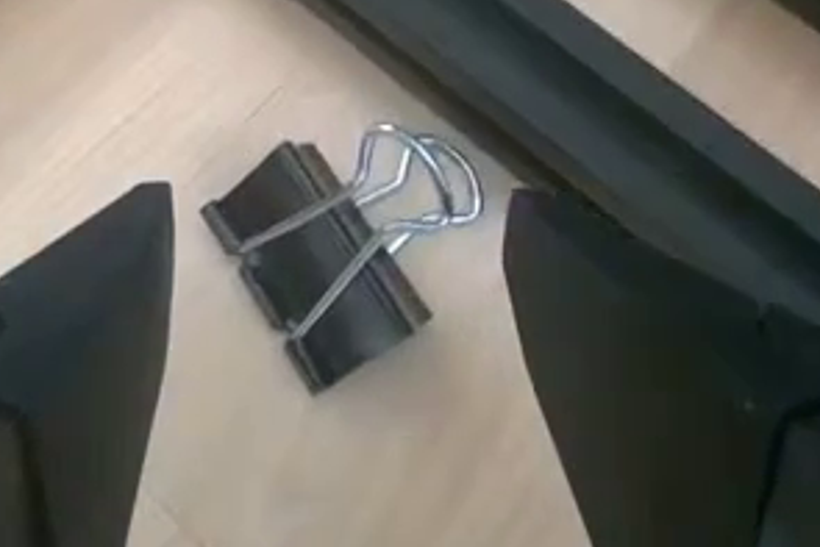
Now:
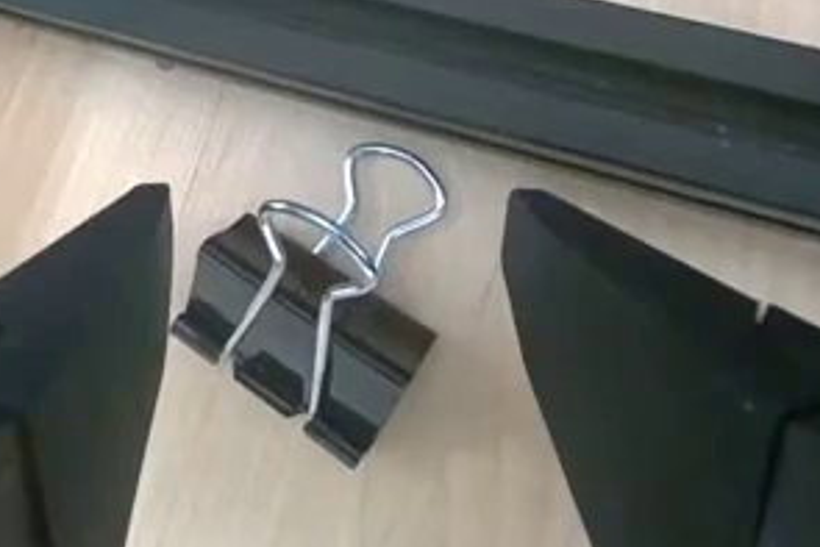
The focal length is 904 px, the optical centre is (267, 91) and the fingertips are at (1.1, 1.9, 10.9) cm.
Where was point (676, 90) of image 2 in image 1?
[731, 199]
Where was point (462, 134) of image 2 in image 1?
[533, 160]
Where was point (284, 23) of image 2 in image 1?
out of view
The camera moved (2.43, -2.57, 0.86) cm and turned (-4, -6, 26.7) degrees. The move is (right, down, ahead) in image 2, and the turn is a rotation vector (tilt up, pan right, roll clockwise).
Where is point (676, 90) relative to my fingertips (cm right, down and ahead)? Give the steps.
In image 1: (731, 199)
Lens distortion: small
Corrected for the turn = (731, 199) rotated by (4, 6, -26.7) degrees = (840, -114)
Parallax in y = -114 - 90 = -204 px
Pixels from centre = -114 - 91 = -205 px
Depth = (focal length · move down - pixels from centre · move ahead) / parallax = (904 · (-2.57) - (-205) · 0.86) / (-204) = (-2323.28 - (-176.3)) / (-204) = -2146.98 / (-204) = 10.5 cm
Right of the camera = (x - centre x) · depth / focal length = (676 - 267) · 10.5 / 904 = 4.8 cm
Down from the camera = (y - centre y) · depth / focal length = (90 - 91) · 10.5 / 904 = 0.0 cm
Offset = (right, down, depth) - fingertips = (4.8, 0.0, 10.5) - (1.1, 1.9, 10.9) = (3.7, -1.9, -0.4) cm
Between the fingers? no
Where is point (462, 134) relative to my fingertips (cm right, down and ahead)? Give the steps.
In image 1: (533, 160)
Lens distortion: small
Corrected for the turn = (533, 160) rotated by (4, 6, -26.7) degrees = (625, -54)
Parallax in y = -54 - 134 = -188 px
Pixels from centre = -54 - 91 = -145 px
Depth = (focal length · move down - pixels from centre · move ahead) / parallax = (904 · (-2.57) - (-145) · 0.86) / (-188) = (-2323.28 - (-124.7)) / (-188) = -2198.58 / (-188) = 11.7 cm
Right of the camera = (x - centre x) · depth / focal length = (462 - 267) · 11.7 / 904 = 2.5 cm
Down from the camera = (y - centre y) · depth / focal length = (134 - 91) · 11.7 / 904 = 0.6 cm
Offset = (right, down, depth) - fingertips = (2.5, 0.6, 11.7) - (1.1, 1.9, 10.9) = (1.4, -1.3, 0.8) cm
Between the fingers? maybe
